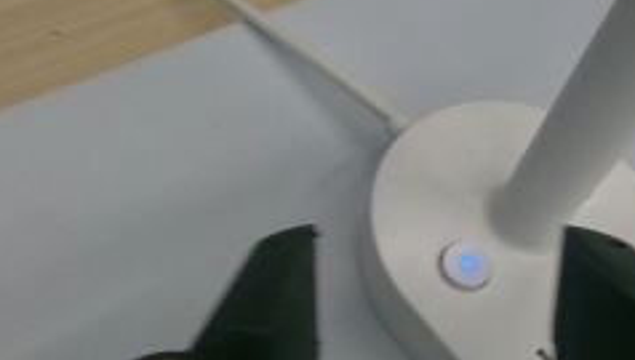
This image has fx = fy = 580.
### From where this photo was taken, how far away is the stem at 622,76?
117 mm

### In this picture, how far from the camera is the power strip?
no power strip in view

### hey which is further back, the spot at 33,350 or the spot at 252,86
the spot at 252,86

### Locate the lit blue button with one point.
468,265

